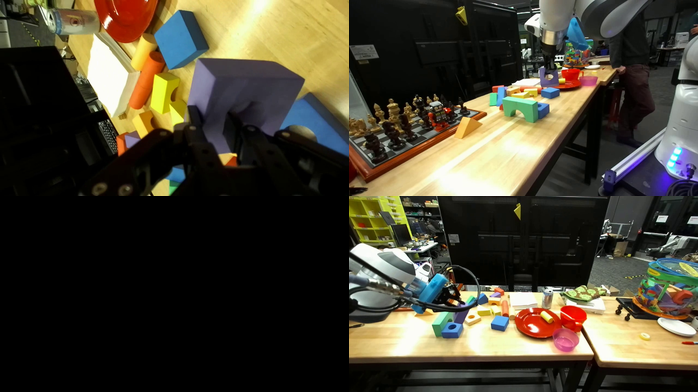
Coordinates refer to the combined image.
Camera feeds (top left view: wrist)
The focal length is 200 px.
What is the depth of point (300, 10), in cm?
25.2
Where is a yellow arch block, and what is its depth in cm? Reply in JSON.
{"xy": [162, 93], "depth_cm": 40.1}
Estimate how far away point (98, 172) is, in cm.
92.2
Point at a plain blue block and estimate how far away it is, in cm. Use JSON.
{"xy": [177, 40], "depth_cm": 34.8}
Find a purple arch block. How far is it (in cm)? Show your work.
Pixel: (253, 71)
Opposite edges: (187, 104), (290, 109)
Size in pixels = sqrt((290 - 187)**2 + (109 - 104)**2) = 103 px
True size ~ 8.4 cm
Distance from the camera = focal length * true size / size in pixels = 200 * 8.4 / 103 = 16.3 cm
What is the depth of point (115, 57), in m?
0.49
